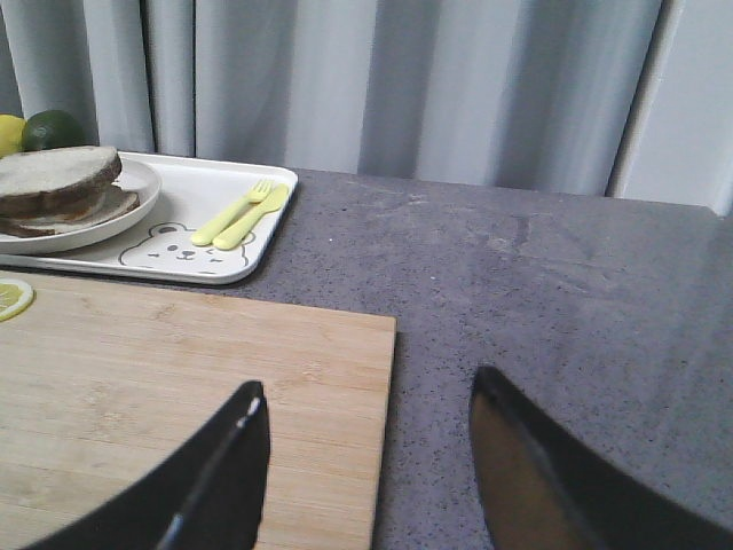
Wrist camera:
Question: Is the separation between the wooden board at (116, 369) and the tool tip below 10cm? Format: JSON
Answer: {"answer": false}

